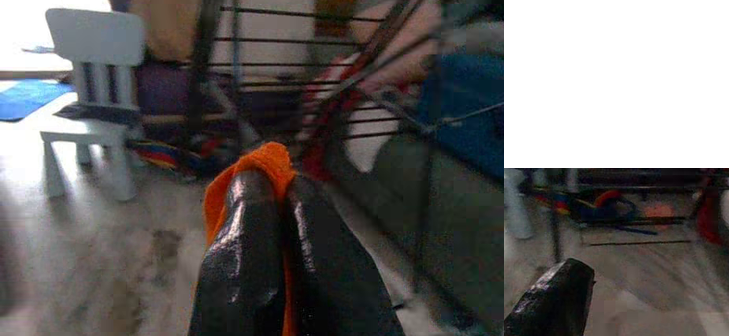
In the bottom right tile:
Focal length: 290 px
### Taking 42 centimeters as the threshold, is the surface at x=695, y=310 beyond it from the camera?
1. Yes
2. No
1

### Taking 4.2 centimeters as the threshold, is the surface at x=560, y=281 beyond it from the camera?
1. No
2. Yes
2

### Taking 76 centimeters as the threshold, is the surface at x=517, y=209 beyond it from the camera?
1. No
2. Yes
2

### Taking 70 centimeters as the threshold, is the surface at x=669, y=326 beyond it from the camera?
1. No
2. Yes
2

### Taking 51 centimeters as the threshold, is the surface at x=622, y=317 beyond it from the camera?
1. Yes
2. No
1

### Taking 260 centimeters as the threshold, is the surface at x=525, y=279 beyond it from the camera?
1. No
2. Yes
1

